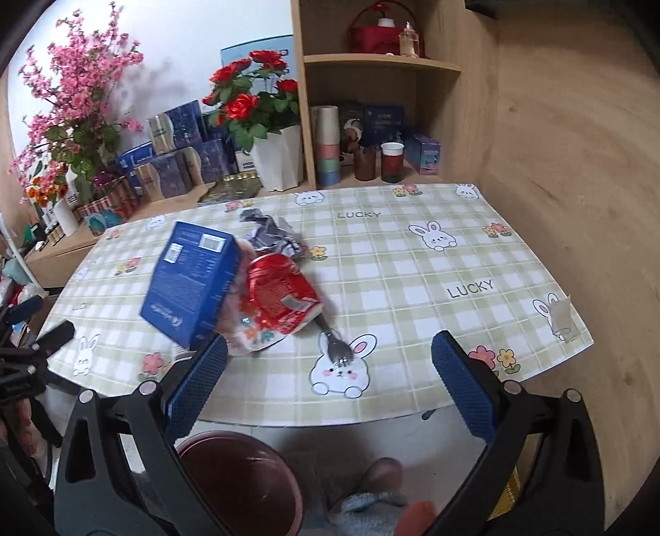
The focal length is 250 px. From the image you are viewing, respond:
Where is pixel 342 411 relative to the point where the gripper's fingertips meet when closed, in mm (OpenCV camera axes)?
(12, 126, 118)

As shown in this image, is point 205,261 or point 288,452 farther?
point 288,452

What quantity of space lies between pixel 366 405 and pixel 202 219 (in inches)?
22.43

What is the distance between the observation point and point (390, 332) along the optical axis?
32.2 cm

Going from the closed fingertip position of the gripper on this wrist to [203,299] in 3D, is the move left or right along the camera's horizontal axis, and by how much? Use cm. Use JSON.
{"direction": "left", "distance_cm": 14.9}

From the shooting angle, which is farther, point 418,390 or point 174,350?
point 174,350

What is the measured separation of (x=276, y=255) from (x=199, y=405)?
9.64 inches

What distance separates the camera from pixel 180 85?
0.699 metres

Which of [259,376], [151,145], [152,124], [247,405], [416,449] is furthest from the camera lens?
[151,145]

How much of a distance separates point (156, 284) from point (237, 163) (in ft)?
2.354

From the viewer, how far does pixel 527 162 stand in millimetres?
455

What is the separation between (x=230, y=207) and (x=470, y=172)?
695mm

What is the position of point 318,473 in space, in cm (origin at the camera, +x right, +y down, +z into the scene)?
(-3.3, 58.1, 52.7)

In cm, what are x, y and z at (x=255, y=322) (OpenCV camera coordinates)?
(-9.7, 7.6, 31.6)

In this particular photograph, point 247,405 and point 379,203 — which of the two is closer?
point 247,405

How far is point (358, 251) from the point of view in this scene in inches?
17.70

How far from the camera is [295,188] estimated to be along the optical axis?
722 mm

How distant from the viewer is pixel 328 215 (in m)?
0.547

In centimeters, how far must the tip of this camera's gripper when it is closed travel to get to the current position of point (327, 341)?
20.0

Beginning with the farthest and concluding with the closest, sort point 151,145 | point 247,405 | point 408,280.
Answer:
point 151,145
point 408,280
point 247,405

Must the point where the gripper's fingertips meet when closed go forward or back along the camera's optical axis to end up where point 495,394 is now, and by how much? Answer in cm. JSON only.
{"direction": "back", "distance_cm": 6.6}

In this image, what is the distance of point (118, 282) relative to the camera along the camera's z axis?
1.405 feet

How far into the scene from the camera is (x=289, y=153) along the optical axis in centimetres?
64.3

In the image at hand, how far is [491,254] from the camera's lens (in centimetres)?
42.2

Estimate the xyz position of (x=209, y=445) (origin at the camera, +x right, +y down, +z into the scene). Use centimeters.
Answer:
(-22.8, 34.1, 34.8)

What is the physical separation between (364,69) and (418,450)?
125.3cm

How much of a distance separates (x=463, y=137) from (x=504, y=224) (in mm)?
277
